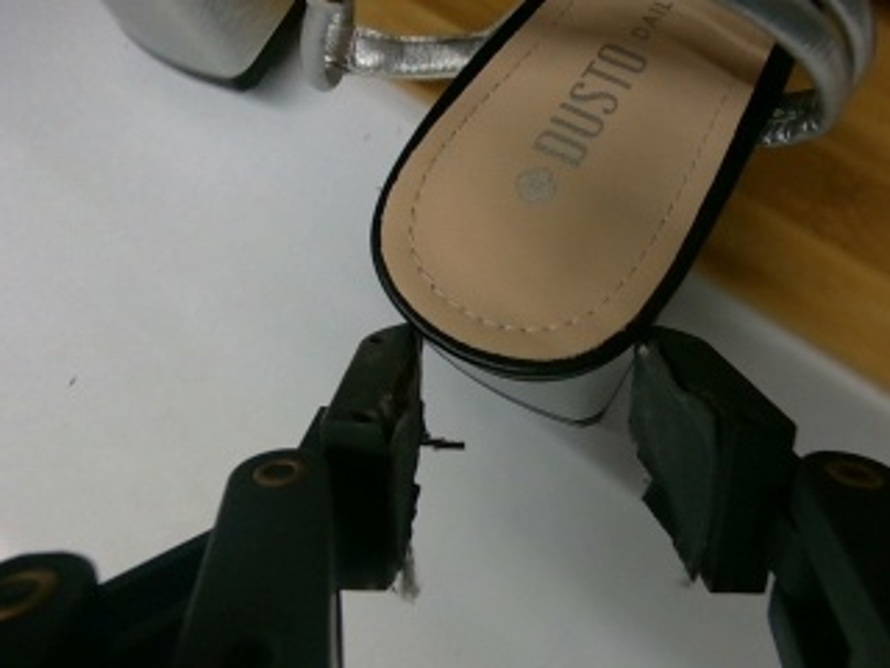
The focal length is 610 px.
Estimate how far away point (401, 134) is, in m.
0.174
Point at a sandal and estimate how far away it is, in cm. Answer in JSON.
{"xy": [604, 115], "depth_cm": 10.0}
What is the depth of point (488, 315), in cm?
9.0
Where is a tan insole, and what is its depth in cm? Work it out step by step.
Pixel: (554, 179)
Edge pixels: (458, 98), (686, 231)
Size in pixels = √((686 − 458)² + (231 − 98)²) = 264 px
Actual size ≈ 4.5 cm
Depth = focal length × actual size / size in pixels = 610 × 4.5 / 264 = 10.4 cm
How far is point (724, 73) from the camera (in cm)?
10.2
